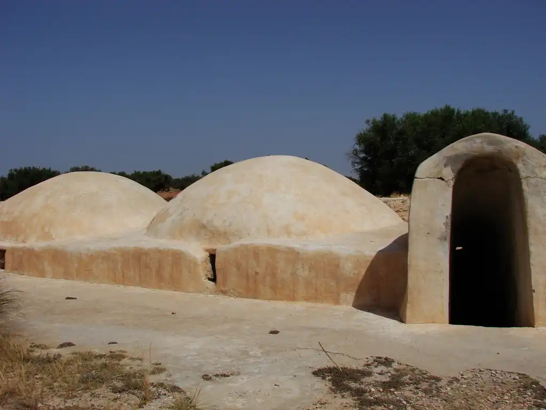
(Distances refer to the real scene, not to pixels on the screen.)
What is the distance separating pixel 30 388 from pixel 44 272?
6.80 meters

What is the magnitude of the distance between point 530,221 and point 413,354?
2366 mm

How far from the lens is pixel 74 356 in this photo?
19.1 feet

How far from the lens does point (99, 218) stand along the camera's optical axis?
1241 cm

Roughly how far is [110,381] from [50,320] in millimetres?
3168

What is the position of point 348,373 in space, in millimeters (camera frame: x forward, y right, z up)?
(5145, 754, -1675)

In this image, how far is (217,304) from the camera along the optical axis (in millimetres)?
8461

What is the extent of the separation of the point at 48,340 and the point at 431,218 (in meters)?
5.18

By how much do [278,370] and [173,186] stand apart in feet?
120

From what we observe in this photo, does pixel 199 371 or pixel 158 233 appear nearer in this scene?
pixel 199 371

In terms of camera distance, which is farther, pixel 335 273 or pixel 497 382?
pixel 335 273

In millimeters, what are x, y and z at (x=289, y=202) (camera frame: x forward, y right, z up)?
(9703, 314, 45)

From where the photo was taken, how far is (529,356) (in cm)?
550

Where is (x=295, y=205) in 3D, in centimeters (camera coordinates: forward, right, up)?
(966, 41, 0)

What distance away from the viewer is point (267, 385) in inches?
196

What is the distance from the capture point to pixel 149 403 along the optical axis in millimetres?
4531

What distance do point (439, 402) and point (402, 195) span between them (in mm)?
16873

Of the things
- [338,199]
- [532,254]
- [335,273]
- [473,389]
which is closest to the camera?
[473,389]

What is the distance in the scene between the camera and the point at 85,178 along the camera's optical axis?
13680mm

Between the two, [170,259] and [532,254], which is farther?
[170,259]

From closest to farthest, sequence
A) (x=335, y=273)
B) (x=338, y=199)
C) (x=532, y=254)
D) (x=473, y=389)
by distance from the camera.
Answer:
(x=473, y=389)
(x=532, y=254)
(x=335, y=273)
(x=338, y=199)

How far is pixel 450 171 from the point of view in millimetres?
6898

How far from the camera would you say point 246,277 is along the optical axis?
8766 millimetres
